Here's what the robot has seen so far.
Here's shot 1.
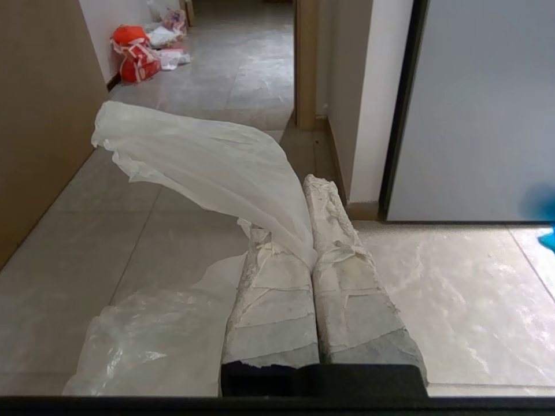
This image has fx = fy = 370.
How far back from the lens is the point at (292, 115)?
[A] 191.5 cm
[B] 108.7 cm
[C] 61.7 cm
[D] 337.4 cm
[A] 191.5 cm
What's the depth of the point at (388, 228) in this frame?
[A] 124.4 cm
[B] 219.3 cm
[A] 124.4 cm
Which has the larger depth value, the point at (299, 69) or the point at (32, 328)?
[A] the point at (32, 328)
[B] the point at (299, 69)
[B] the point at (299, 69)
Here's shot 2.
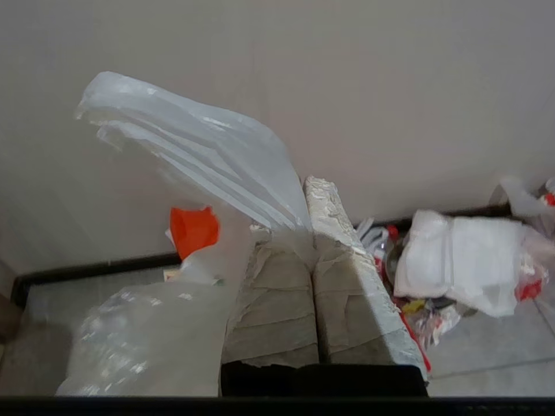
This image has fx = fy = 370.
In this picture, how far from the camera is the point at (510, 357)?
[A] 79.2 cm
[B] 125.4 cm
[A] 79.2 cm
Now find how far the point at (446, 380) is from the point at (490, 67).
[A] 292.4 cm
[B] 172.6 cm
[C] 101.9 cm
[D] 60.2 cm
[D] 60.2 cm
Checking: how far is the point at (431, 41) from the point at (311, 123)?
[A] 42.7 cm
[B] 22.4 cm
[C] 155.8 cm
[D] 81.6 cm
[B] 22.4 cm
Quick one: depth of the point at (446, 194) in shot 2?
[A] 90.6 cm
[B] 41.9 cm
[A] 90.6 cm
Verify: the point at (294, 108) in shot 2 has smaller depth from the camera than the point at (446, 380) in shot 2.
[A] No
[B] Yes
[B] Yes
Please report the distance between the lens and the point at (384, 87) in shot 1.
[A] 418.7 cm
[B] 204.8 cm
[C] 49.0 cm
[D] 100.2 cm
[D] 100.2 cm
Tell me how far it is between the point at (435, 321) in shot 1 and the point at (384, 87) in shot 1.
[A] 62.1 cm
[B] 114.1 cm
[A] 62.1 cm
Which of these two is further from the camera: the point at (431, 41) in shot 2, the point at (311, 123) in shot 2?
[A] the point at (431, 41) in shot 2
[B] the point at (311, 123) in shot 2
[B] the point at (311, 123) in shot 2
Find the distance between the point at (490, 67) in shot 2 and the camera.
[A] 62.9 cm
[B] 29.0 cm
[A] 62.9 cm
